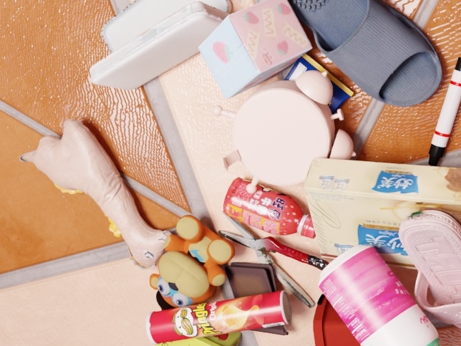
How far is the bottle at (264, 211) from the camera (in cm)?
94.0
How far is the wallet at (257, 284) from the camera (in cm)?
101.7
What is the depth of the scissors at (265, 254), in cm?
97.9
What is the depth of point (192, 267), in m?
0.969
